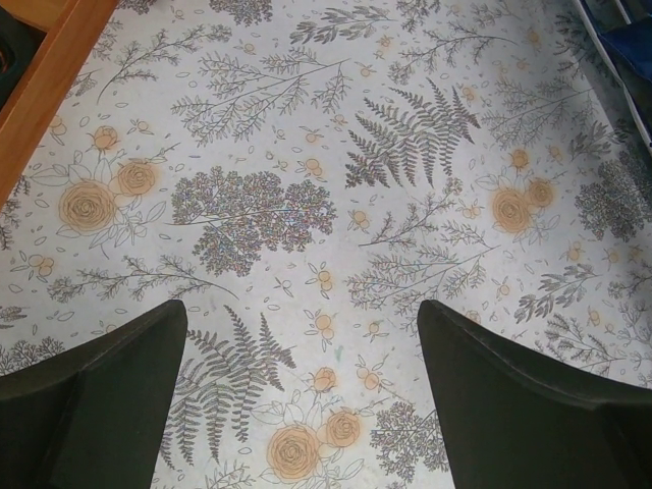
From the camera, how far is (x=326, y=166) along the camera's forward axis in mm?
375

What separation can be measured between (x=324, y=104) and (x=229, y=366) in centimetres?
23.4

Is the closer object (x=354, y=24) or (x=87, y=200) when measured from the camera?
(x=87, y=200)

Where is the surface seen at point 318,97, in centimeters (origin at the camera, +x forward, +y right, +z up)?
(38.7, -0.7, 13.0)

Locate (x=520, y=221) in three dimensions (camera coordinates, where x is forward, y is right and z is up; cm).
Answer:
(41.9, 18.3, 2.2)

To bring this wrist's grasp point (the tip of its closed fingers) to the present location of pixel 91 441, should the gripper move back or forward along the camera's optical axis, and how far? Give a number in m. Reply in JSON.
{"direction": "back", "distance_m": 0.068}

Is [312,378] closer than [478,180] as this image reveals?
Yes

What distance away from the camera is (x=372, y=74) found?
40.8 cm

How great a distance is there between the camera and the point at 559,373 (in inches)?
3.36

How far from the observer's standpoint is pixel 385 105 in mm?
405

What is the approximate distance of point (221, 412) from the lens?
311mm

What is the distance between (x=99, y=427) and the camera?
0.084m

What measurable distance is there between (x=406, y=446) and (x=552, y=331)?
0.571 ft

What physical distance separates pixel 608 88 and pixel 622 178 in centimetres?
10.5

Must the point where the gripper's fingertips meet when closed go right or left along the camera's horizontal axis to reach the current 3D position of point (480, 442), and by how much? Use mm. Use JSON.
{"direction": "right", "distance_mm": 42}

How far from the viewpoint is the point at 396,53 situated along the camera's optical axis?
421mm

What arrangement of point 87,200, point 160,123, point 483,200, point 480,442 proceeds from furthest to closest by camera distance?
point 483,200 > point 160,123 > point 87,200 > point 480,442

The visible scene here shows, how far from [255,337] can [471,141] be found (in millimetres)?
272

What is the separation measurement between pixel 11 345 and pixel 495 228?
39.7cm

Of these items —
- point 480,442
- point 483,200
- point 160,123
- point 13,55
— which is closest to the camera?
point 480,442

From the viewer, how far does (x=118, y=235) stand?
0.317 m

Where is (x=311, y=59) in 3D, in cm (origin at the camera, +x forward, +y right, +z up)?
(39.3, -1.4, 16.6)

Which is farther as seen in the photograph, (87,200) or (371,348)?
(371,348)

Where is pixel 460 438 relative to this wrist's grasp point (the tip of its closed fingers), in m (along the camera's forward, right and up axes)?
(-0.038, 0.042, -0.029)

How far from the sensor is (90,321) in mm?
300

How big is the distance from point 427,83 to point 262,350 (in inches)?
11.48

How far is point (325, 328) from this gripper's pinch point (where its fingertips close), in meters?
0.202
